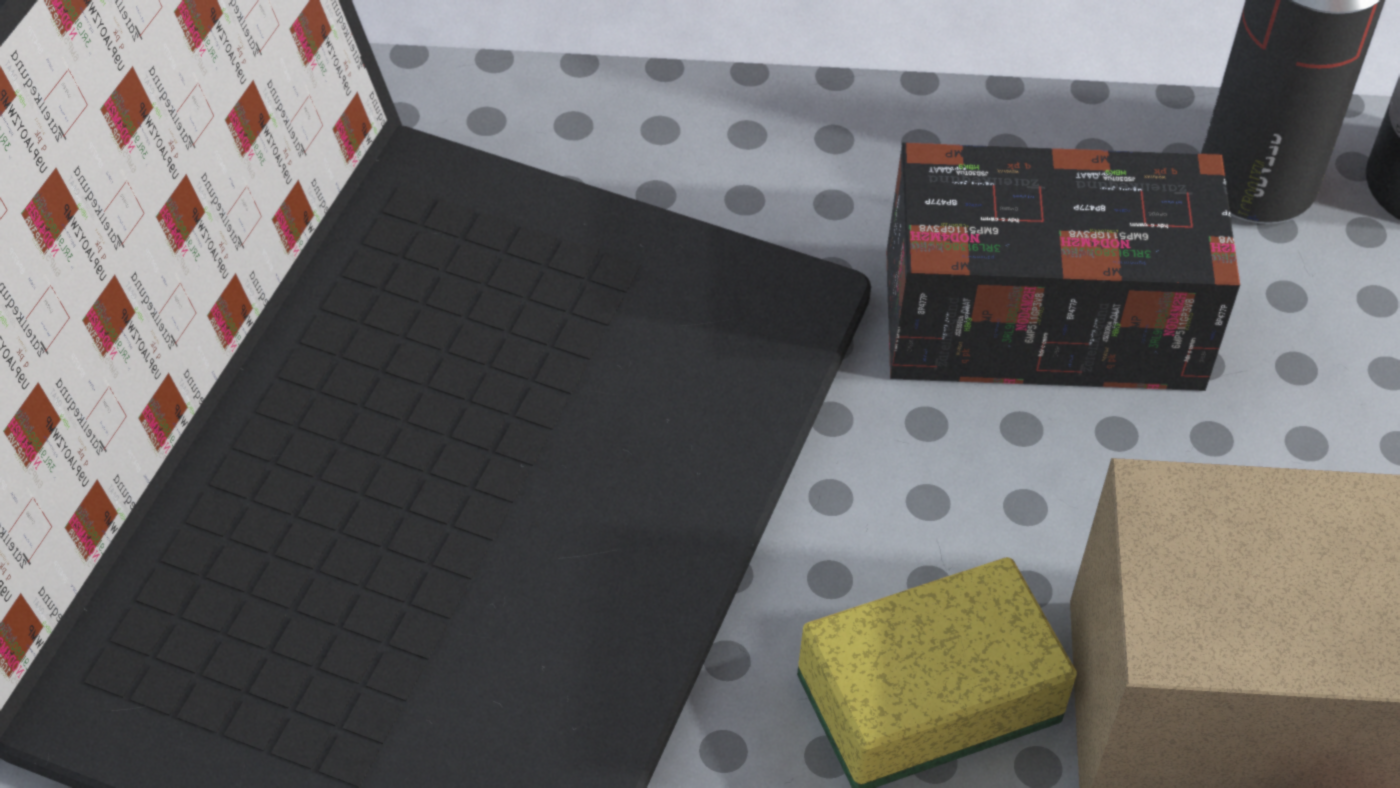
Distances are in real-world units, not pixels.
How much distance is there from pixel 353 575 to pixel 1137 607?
0.966 ft

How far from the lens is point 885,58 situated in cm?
211.1

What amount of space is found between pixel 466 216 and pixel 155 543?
0.199 meters

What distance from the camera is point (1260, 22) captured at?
3.210 feet

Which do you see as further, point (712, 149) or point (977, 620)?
point (712, 149)

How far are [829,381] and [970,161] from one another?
0.105m

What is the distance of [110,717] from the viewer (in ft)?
2.896

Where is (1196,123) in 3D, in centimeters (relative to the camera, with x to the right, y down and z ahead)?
(22.2, -12.1, 109.5)

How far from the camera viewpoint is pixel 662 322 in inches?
39.41

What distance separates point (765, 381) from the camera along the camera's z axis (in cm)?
98.4

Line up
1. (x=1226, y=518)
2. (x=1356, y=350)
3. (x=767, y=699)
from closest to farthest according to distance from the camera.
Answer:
1. (x=1226, y=518)
2. (x=767, y=699)
3. (x=1356, y=350)

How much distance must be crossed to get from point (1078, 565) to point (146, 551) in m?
0.358

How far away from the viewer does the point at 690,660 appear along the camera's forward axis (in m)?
0.905

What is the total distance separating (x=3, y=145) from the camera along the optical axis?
0.831 m

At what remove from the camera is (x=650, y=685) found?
0.898 meters

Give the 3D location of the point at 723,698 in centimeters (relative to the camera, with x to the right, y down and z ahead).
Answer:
(0.9, 11.3, 90.9)

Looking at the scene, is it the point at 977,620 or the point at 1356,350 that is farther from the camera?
the point at 1356,350
